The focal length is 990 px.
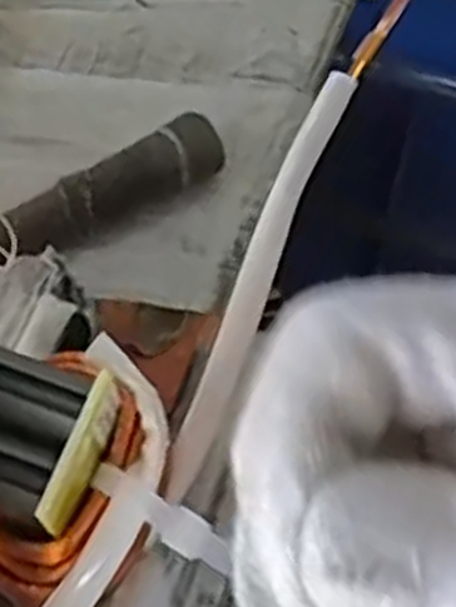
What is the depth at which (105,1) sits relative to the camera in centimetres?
49.9

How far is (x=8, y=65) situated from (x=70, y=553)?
33.1cm

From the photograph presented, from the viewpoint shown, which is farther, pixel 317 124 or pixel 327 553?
pixel 317 124

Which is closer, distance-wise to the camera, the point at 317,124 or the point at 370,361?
the point at 370,361

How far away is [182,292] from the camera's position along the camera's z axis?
423mm

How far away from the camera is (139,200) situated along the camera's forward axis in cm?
42.4

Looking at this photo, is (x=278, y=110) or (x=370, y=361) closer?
(x=370, y=361)

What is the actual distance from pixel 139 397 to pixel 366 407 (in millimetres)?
54

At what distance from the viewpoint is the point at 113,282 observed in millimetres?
424

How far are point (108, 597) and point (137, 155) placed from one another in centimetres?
23.6

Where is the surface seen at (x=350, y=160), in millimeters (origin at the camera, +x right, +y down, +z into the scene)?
(130, -153, 1052)

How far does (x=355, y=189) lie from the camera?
1076 mm

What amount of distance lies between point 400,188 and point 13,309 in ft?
2.71

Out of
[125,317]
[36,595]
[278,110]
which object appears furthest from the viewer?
[278,110]

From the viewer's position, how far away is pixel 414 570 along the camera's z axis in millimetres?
163

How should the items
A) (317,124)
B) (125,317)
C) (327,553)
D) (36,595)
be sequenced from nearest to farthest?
(327,553) < (36,595) < (317,124) < (125,317)

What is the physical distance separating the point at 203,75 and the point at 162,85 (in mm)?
21

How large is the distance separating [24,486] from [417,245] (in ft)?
3.09

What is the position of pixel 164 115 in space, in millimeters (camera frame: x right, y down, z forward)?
(-30, -89, 461)

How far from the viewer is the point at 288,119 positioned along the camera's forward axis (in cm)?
46.5

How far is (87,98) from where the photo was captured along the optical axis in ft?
1.53

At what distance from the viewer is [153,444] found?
20.8cm

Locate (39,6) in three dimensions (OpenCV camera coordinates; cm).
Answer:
(-9.8, -15.4, 49.7)
